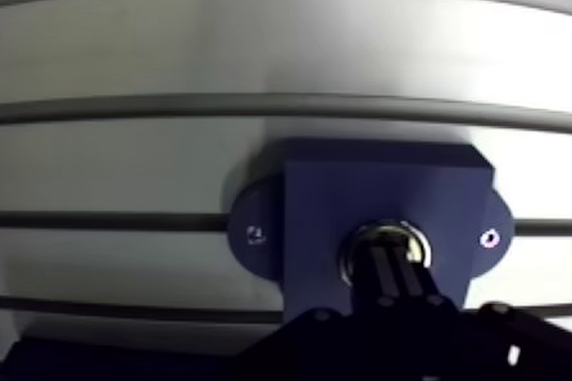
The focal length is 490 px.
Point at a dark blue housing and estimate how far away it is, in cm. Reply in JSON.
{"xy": [381, 191], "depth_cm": 17.1}
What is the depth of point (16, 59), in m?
0.164
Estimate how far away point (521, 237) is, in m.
0.208
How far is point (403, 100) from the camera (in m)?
0.182
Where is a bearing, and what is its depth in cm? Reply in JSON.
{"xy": [411, 239], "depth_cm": 17.5}
